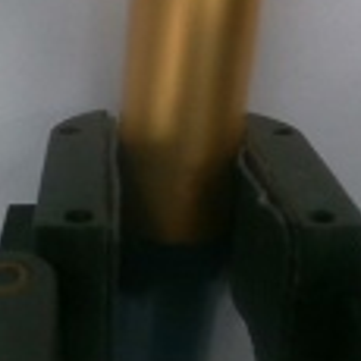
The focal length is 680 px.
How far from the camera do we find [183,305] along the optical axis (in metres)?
0.088

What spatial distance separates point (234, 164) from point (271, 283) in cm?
1.5

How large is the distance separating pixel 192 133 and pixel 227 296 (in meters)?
0.026

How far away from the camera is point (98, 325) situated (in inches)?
2.76

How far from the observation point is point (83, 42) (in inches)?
4.05

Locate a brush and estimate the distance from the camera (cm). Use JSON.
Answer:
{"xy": [192, 86], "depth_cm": 7.7}

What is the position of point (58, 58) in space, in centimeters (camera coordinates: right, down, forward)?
(-1.9, -1.9, 10.3)

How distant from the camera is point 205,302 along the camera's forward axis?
9.0 centimetres

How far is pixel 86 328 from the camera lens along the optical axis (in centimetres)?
7.0

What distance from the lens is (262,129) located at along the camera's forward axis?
9.1 cm

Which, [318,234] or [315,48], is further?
[315,48]

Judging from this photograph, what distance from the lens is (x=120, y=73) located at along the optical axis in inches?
4.12

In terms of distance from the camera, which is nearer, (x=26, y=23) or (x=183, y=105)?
(x=183, y=105)

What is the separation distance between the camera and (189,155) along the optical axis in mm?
80

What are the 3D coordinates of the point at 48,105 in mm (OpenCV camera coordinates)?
(-21, -12, 105)

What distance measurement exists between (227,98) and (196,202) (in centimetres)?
1.3
